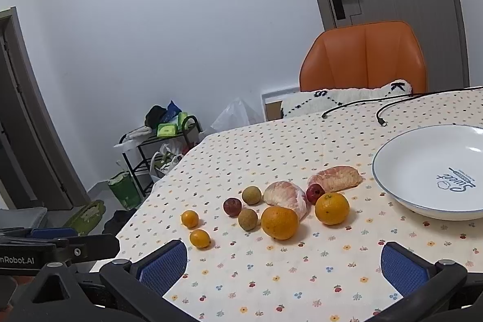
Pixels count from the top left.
less depth (the orange at column 279, row 222 vs the small red fruit at column 313, row 189) - The orange
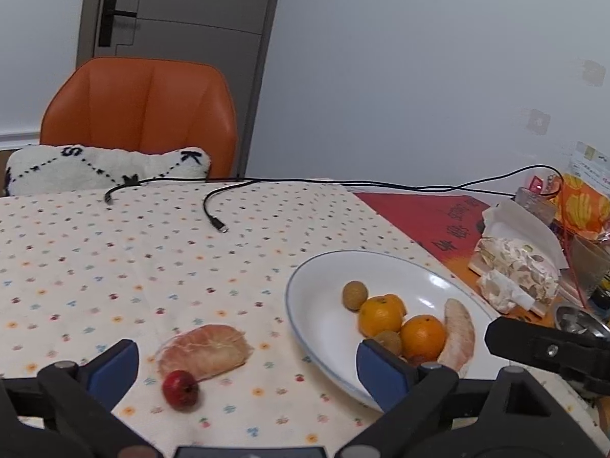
less depth (the peeled pinkish pomelo segment at column 211, row 350 vs the white plate at column 325, row 329) - The peeled pinkish pomelo segment
